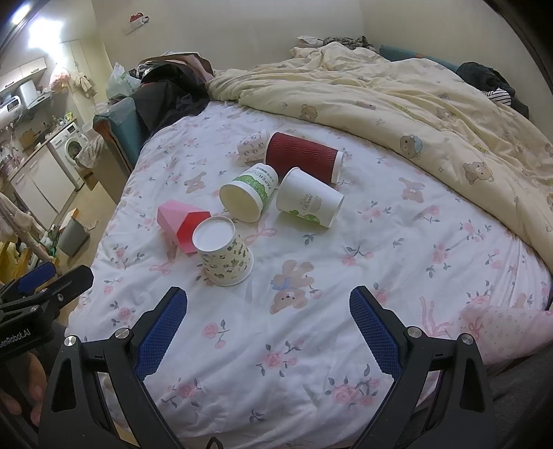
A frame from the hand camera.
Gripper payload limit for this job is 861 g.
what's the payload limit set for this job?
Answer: The payload limit is 861 g.
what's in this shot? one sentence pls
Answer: A gripper with blue-padded fingers faces a group of cups on a bed with a floral sheet, with a cream blanket behind and a kitchen area off to the left.
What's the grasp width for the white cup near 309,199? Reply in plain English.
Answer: A grasp on the white cup near 309,199 requires a jaw opening of about 2.3 inches.
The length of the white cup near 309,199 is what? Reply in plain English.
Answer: In real life, the white cup near 309,199 is about 3.3 inches long.
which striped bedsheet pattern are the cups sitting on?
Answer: Not striped, it's floral.
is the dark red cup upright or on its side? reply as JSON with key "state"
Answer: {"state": "on its side"}
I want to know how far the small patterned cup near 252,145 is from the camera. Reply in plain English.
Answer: The range from the camera to the small patterned cup near 252,145 is 16.0 inches.
